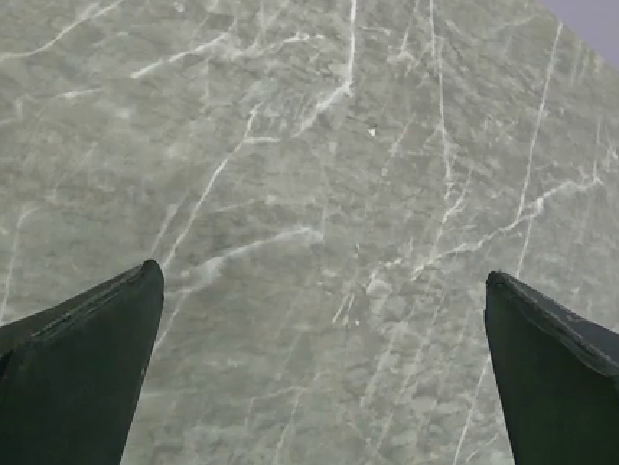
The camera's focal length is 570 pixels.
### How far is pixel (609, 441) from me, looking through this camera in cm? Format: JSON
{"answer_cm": 7.8}

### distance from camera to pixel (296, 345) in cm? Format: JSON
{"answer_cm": 38.9}

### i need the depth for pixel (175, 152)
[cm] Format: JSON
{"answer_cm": 36.6}

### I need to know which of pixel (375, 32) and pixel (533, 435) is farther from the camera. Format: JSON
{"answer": "pixel (375, 32)"}

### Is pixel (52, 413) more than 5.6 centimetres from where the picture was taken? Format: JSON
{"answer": true}

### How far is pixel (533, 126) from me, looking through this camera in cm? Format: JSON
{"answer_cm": 60.9}

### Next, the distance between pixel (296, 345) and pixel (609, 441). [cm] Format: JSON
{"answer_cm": 31.9}

